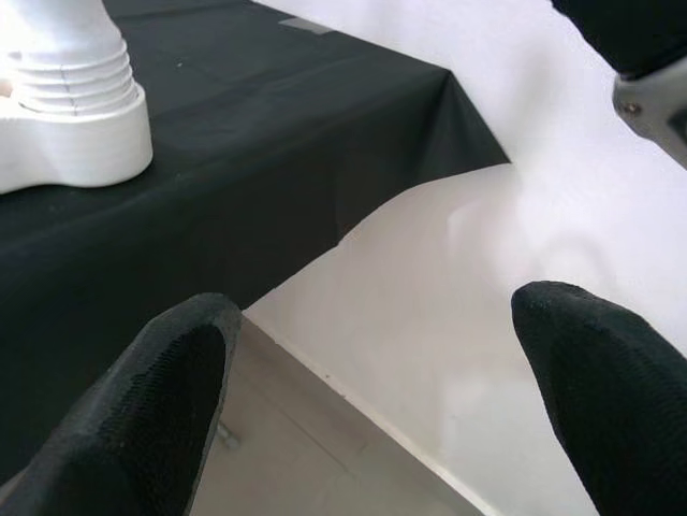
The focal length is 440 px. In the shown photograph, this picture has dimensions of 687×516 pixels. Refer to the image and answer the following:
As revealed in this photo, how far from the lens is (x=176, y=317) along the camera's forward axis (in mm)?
79

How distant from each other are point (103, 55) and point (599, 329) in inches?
9.11

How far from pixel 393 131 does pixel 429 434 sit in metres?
0.613

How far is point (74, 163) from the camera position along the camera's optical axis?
0.231 meters

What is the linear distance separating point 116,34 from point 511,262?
1.462 feet

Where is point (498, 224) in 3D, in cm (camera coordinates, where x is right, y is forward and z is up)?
(17.6, 50.0, 4.7)

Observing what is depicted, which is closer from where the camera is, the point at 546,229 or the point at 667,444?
the point at 667,444

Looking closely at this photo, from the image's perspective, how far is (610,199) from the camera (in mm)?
407

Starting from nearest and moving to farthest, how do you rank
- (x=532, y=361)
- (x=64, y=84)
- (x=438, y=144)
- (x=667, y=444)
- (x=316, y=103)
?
(x=667, y=444), (x=532, y=361), (x=64, y=84), (x=316, y=103), (x=438, y=144)

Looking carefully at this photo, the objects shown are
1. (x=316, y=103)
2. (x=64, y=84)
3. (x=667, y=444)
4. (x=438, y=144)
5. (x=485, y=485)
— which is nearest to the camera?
(x=667, y=444)

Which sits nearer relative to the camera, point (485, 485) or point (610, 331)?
point (610, 331)

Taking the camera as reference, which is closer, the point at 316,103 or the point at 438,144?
the point at 316,103

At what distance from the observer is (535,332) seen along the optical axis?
9.3 cm

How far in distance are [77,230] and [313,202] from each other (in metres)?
0.170

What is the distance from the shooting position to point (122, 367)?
0.066m

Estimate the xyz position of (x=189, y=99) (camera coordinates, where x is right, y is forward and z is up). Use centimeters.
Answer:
(-12.1, 33.1, 12.8)

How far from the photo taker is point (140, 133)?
9.73 inches

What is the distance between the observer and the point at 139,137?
0.811ft

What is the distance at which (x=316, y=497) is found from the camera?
0.782m

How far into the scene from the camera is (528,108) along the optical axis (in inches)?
16.44

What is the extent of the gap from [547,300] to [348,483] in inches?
32.12

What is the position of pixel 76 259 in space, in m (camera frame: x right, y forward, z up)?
(-0.136, 0.217, 0.003)

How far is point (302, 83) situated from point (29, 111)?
0.218m
